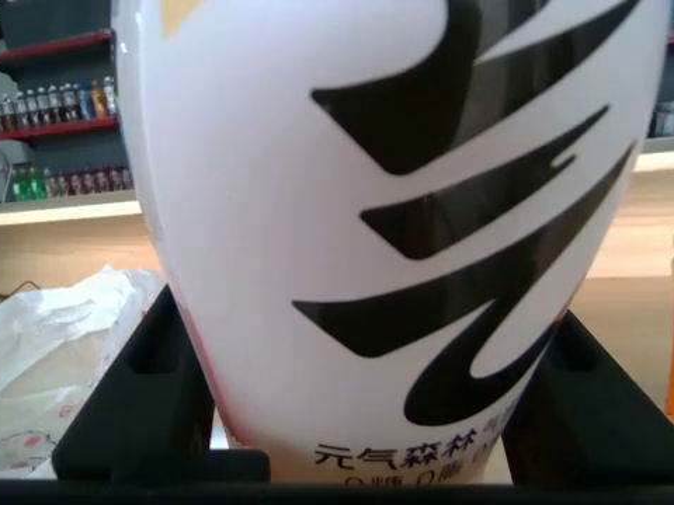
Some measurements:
est. distance the surface at (537, 314) to the surface at (670, 87) (cm) ... 246.1
depth at the surface at (670, 87) (cm) ... 198.0
the surface at (649, 272)–the surface at (49, 429) distance (cm) ... 68.7
the surface at (649, 272) or the surface at (194, 393) farther away ... surface at (649, 272)
the surface at (298, 295)–the surface at (221, 337) distance (cm) ... 1.6
